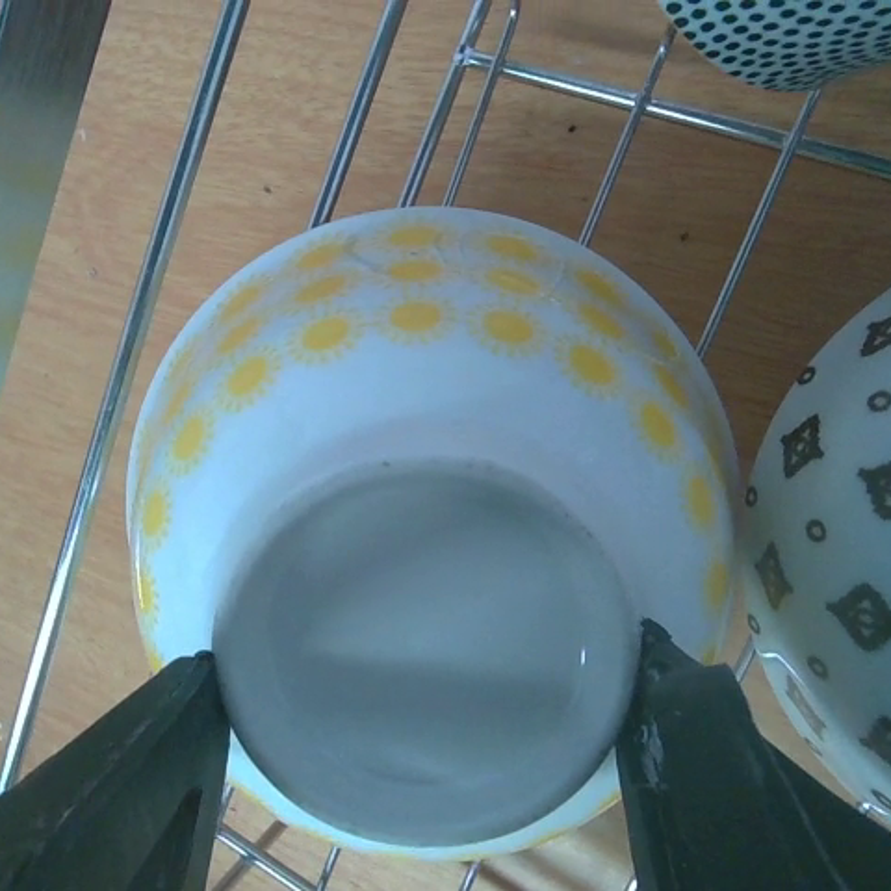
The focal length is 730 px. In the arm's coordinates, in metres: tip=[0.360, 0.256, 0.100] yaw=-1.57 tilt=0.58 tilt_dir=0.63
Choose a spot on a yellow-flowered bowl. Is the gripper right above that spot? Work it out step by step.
Yellow-flowered bowl: pixel (431, 455)
Spot straight below the gripper: (420, 699)
Gap right in the picture ≈ 0.006 m
Gap up in the picture ≈ 0.032 m
Picture right, in the arm's axes = (cos(yaw), sin(yaw)) = (cos(-1.57), sin(-1.57)) = (0.001, -1.000)
Picture up, in the arm's axes = (-sin(yaw), cos(yaw)) = (1.000, 0.001)
Move = gap right * picture right + gap up * picture up = 0.006 * (0.001, -1.000) + 0.032 * (1.000, 0.001) = (0.032, -0.006) m
New position = tip + move = (0.360, 0.256) + (0.032, -0.006) = (0.392, 0.250) m
Distance to move = sqrt(0.032^2 + (-0.006)^2) = 0.033 m
Lined up (within 0.02 m)? 0.033 >= 0.02, so no
